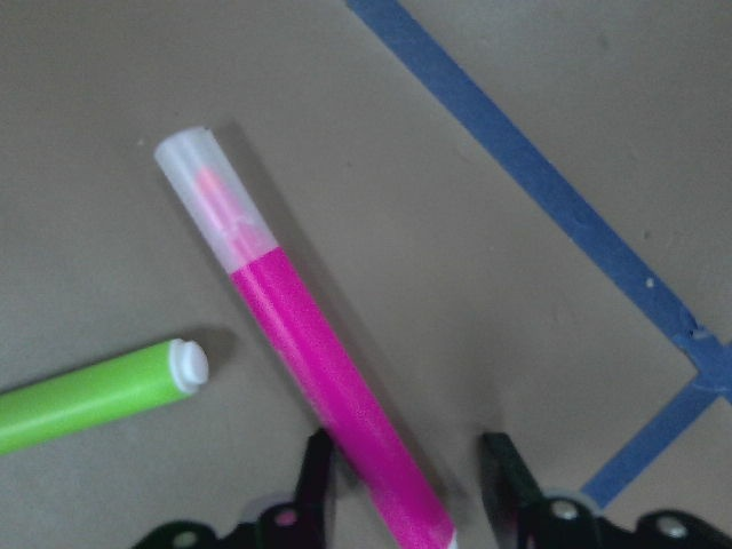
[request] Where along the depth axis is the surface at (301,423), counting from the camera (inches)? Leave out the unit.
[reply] 5.7
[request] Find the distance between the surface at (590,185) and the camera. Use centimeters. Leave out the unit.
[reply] 14.3
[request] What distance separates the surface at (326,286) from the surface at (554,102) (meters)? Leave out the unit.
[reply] 0.077
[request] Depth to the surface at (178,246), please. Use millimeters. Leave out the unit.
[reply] 140
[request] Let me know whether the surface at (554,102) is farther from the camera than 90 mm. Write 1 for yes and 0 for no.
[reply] 1
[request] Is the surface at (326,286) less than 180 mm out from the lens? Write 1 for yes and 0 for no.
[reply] 1
